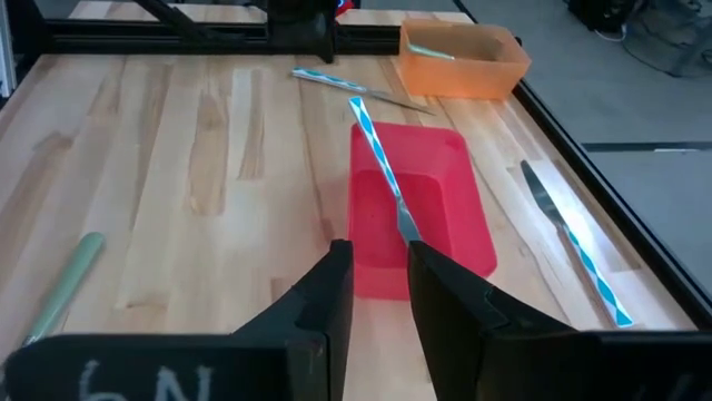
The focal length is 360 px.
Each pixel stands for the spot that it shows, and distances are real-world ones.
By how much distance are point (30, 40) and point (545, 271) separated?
74.6 cm

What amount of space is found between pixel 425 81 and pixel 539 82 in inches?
84.15

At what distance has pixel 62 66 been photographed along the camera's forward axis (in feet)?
1.704

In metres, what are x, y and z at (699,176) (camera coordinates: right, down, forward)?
(1.765, -0.107, 1.828)

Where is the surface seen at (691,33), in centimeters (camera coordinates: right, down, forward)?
(257.0, -124.1, 273.0)

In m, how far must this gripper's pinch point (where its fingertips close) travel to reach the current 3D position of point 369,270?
0.183

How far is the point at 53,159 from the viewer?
1.322 feet

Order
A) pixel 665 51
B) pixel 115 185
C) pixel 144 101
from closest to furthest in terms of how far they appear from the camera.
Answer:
1. pixel 115 185
2. pixel 144 101
3. pixel 665 51

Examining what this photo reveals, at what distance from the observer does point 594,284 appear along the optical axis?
14.20 inches

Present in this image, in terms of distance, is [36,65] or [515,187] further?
[36,65]

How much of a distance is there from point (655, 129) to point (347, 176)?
2438 mm

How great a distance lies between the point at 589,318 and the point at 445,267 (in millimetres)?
341

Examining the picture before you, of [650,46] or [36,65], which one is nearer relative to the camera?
[36,65]

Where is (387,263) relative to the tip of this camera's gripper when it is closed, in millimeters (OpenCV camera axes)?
(23, 47, 250)

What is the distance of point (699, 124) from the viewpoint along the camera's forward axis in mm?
2153

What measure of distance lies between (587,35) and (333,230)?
3.393 meters

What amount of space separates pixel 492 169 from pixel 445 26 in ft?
0.923

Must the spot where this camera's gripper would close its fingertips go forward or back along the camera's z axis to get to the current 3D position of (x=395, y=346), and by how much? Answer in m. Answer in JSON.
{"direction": "forward", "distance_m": 0.198}

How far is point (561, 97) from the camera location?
2.214 meters

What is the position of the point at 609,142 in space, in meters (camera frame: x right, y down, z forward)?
(1.393, -0.302, 1.953)

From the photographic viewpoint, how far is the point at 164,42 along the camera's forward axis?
0.559m

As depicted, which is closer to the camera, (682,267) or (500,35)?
(682,267)

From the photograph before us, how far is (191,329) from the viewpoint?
30.0 cm

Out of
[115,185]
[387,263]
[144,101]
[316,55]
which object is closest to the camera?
[387,263]

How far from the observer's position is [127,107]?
475 mm

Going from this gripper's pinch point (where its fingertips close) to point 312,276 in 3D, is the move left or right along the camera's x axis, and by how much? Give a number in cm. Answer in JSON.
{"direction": "left", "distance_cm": 2.0}

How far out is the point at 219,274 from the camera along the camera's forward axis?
334 mm
